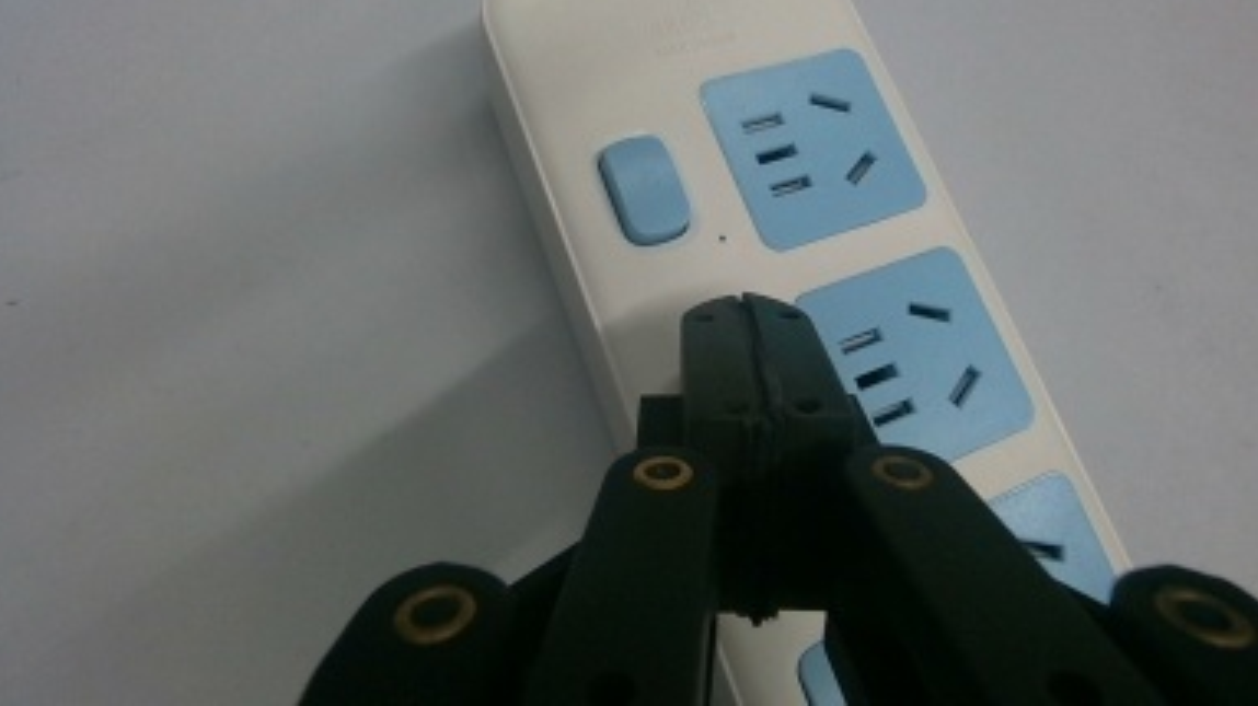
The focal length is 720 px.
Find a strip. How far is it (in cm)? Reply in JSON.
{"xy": [766, 228], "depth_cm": 12.3}
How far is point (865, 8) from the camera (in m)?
0.179
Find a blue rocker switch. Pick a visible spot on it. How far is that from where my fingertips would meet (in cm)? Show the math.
Where the fingertips would meet: at (734, 359), depth ≈ 11.4 cm
Blue rocker switch: at (642, 192), depth ≈ 11.8 cm
Forward = object depth − fingertip depth = 11.8 − 11.4 = 0.4 cm
Right of the fingertips ≈ -1.5 cm
Down from the fingertips ≈ -2.7 cm
Distance = √(forward² + right² + down²) = √(0.4² + (-1.5)² + (-2.7)²) = 3.1 cm
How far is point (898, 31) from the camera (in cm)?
17.9
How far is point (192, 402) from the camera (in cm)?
12.5
